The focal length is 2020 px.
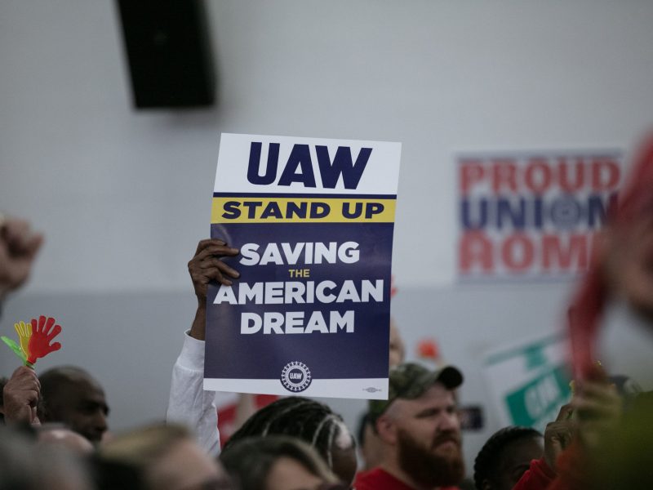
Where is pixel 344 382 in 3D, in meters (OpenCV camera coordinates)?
(0.04, 0.27, 4.02)

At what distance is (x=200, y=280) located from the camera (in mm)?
4043

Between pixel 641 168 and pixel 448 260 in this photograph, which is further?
pixel 448 260

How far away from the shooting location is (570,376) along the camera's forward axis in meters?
2.15

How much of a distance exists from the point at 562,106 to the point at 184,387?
693 centimetres

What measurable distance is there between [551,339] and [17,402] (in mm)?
6293

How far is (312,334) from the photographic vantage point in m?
4.07

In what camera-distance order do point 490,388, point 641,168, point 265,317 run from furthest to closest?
point 490,388
point 265,317
point 641,168

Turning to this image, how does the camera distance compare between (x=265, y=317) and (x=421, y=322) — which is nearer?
(x=265, y=317)

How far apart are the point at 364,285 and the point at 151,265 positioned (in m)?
6.79

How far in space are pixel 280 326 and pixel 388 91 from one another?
6812 mm

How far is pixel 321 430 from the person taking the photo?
380 centimetres

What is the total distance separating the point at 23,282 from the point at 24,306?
8473 mm

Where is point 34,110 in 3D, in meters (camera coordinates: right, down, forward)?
(-1.60, -0.73, 11.02)

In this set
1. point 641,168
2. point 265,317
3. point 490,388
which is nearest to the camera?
point 641,168

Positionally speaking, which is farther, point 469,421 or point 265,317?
point 469,421

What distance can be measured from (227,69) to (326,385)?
23.3ft

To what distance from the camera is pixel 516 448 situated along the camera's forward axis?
17.0 ft

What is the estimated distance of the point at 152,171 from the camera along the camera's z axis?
35.7 feet

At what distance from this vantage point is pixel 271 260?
409 centimetres

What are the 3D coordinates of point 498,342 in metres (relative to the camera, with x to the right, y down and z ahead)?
(0.88, 0.50, 10.30)

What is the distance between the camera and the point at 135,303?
10.7 meters

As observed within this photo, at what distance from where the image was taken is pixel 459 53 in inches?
426
